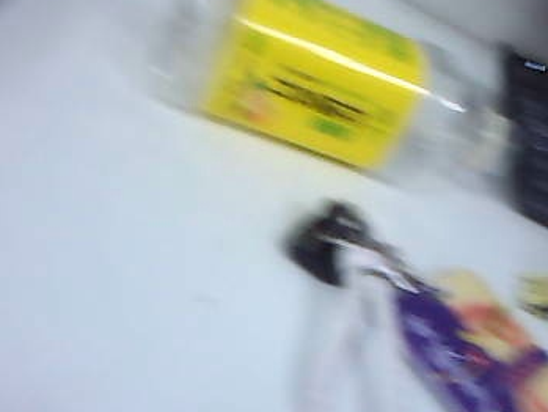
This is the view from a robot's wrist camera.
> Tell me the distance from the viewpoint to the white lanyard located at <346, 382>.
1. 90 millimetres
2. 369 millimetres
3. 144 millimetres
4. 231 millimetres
4.
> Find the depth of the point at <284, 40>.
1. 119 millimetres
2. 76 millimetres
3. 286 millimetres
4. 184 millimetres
3.
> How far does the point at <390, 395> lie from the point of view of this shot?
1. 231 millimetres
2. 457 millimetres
1.
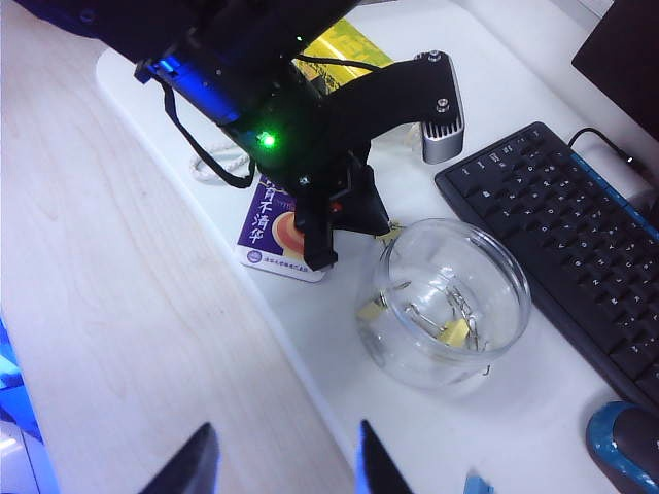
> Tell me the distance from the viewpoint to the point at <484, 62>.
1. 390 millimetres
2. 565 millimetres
2.
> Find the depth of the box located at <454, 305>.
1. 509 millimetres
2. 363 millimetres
2.
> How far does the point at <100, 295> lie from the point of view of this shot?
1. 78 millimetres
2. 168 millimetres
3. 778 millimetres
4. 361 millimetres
4.
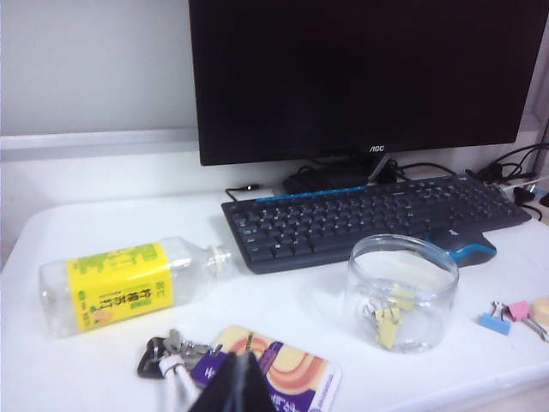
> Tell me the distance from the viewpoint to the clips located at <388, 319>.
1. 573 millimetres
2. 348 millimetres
2.
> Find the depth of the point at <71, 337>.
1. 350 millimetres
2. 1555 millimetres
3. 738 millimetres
1.
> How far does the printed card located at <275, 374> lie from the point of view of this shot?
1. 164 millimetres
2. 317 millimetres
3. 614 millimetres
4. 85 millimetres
2.
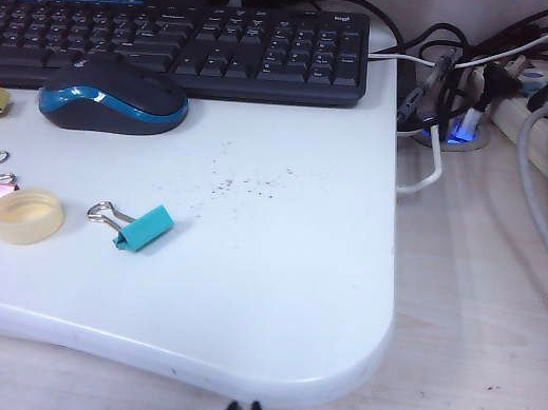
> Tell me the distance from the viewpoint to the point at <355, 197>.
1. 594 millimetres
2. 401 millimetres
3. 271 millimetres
3.
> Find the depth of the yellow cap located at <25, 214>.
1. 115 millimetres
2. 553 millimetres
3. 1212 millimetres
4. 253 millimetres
4.
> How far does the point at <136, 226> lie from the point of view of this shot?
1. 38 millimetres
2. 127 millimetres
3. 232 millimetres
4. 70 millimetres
3.
